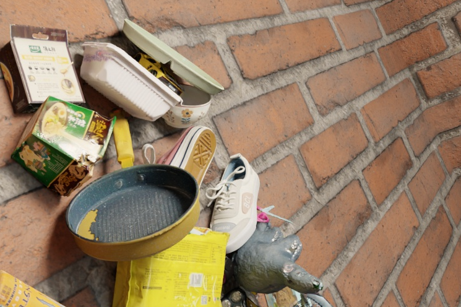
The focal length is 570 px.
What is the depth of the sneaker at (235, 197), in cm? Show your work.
Edge pixels: (235, 153), (228, 253)
Physical size across the view ≈ 19.8 cm
Size in the image = sqrt((235 - 228)^2 + (253 - 153)^2) = 100 px
Distance = focal length * physical size / size in the image = 570 * 19.8 / 100 = 112.9 cm
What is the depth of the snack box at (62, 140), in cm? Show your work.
Edge pixels: (89, 109), (46, 187)
Physical size across the view ≈ 13.3 cm
Size in the image = sqrt((89 - 46)^2 + (187 - 109)^2) = 89 px
Distance = focal length * physical size / size in the image = 570 * 13.3 / 89 = 85.2 cm
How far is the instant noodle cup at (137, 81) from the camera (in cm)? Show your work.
Edge pixels: (82, 44), (166, 112)
Physical size across the view ≈ 18.8 cm
Size in the image = sqrt((166 - 82)^2 + (112 - 44)^2) = 108 px
Distance = focal length * physical size / size in the image = 570 * 18.8 / 108 = 99.2 cm
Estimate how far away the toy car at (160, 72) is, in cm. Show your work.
Edge pixels: (138, 53), (182, 91)
Physical size across the view ≈ 10.9 cm
Size in the image = sqrt((182 - 138)^2 + (91 - 53)^2) = 58 px
Distance = focal length * physical size / size in the image = 570 * 10.9 / 58 = 107.1 cm
